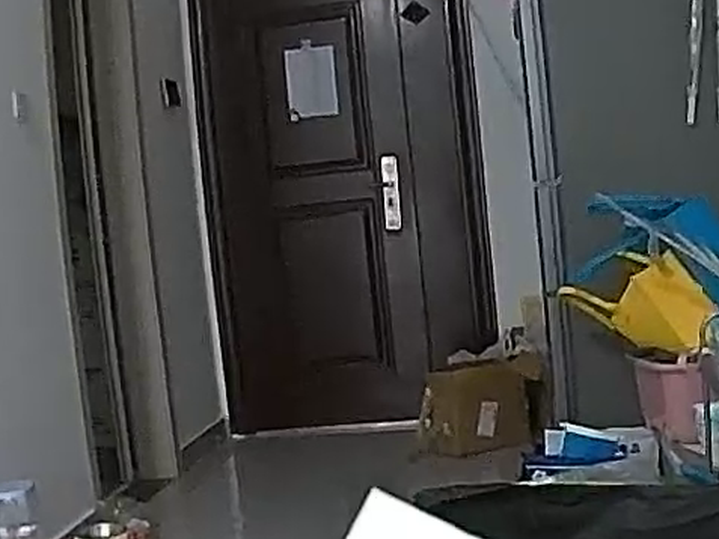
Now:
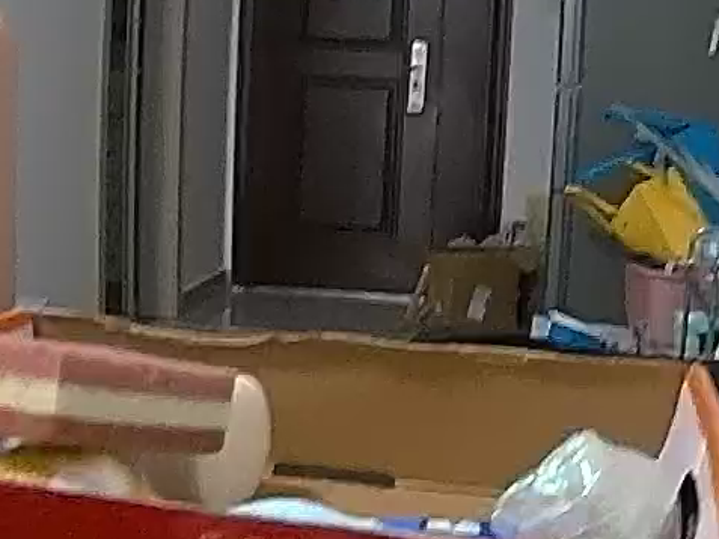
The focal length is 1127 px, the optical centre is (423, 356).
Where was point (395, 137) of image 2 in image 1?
[378, 259]
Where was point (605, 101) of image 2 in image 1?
[586, 192]
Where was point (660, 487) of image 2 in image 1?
out of view
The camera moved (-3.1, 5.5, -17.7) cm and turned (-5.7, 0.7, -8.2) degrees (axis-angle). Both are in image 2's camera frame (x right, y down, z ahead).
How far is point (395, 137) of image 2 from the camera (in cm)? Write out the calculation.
Match in image 1: (378, 259)
Lens distortion: small
Without the rotation = (378, 259) rotated by (5.7, -0.7, 8.2) degrees = (386, 138)
Shift in x = 386 − 395 = -9 px, too small to triangulate
Estimated depth ≈ 475.2 cm
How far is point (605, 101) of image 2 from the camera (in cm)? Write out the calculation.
Match in image 1: (586, 192)
Lens distortion: too large to triangulate
Estimated depth ≈ 294.5 cm
